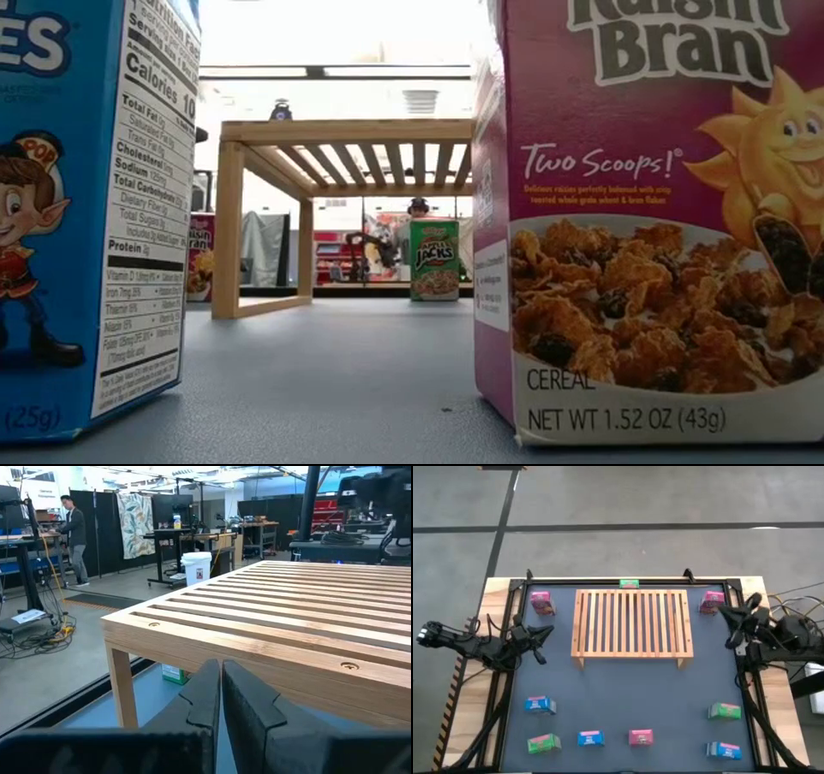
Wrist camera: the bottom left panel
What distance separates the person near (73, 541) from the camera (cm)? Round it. roughly 402cm
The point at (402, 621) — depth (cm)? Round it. roughly 21cm
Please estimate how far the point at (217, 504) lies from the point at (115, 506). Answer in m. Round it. roughly 1.95m
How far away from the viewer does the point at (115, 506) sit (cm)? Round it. roughly 480cm
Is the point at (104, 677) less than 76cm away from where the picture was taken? yes
